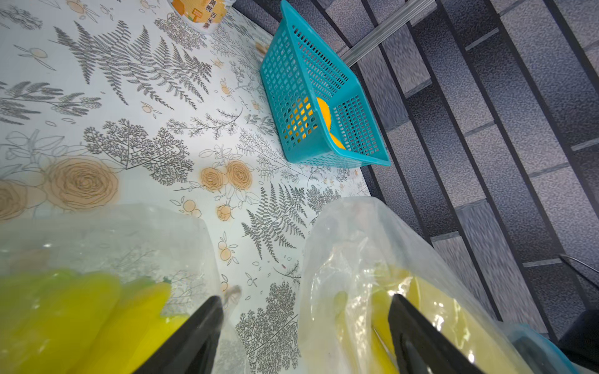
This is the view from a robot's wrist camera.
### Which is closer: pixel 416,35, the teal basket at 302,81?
It looks like the teal basket at 302,81 is nearer.

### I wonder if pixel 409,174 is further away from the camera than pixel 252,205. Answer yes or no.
yes

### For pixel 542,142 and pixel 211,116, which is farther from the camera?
Pixel 542,142 is deeper.

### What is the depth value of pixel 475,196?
About 587 millimeters from the camera.

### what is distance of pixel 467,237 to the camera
About 606 millimeters from the camera.

